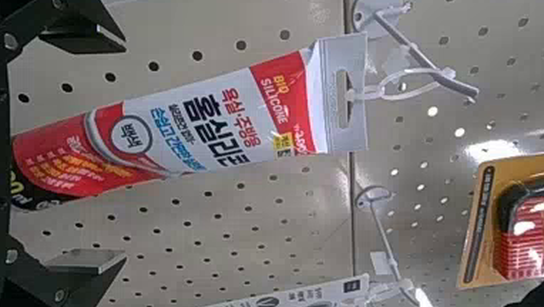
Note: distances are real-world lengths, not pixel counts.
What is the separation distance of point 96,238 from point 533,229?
1.160 feet

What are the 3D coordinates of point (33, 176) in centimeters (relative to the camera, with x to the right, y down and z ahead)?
(-9.2, 0.9, 11.8)

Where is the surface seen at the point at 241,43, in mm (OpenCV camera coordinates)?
(-20, -71, 199)

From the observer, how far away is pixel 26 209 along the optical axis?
12.6 cm

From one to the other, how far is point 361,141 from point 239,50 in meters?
0.107

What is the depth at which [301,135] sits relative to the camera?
0.416ft

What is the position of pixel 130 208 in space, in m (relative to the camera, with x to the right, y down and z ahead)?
(-0.121, 0.047, 0.263)

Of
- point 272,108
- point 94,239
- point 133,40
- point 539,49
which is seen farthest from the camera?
point 94,239

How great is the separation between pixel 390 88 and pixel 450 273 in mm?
325

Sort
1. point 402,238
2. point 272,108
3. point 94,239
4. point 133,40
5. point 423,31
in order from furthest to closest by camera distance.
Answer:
point 402,238
point 94,239
point 423,31
point 133,40
point 272,108

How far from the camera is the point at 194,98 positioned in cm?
11.6

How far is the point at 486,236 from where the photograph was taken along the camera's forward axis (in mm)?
235

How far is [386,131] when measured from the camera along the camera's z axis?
0.260 m

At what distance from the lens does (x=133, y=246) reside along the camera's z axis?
0.290m

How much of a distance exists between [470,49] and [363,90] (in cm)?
15.6

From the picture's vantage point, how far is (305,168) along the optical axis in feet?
0.884

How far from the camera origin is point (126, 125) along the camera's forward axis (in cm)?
11.6

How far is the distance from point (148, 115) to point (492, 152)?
0.316 meters

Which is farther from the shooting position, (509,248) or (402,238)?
(402,238)

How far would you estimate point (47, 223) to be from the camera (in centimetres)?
25.9

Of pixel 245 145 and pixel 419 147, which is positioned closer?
pixel 245 145

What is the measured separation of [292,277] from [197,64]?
0.890 ft

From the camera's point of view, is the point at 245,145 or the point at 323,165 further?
the point at 323,165
